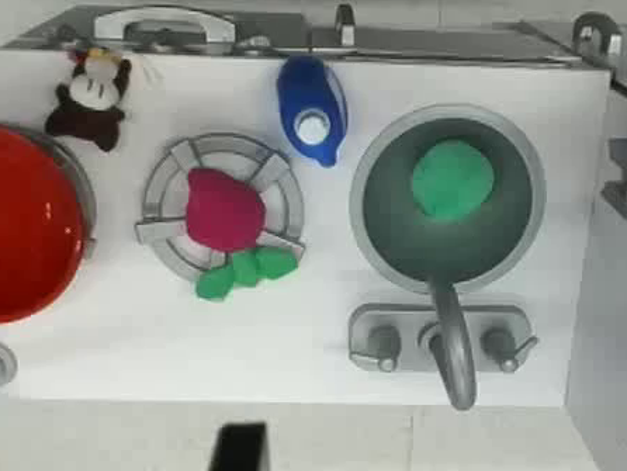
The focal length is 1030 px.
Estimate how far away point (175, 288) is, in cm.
87.3
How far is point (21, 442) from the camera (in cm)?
139.0
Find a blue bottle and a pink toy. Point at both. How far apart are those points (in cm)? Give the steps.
Blue bottle: pixel (315, 118), depth ≈ 76.7 cm
Pink toy: pixel (228, 213), depth ≈ 79.4 cm
Offset across the image ≈ 9.6 cm
Depth offset = 79.4 - 76.7 = 2.7 cm
Distance = sqrt(offset across the image^2 + depth offset^2) = sqrt(9.6^2 + 2.7^2) = 10.0 cm
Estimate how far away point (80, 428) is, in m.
1.385
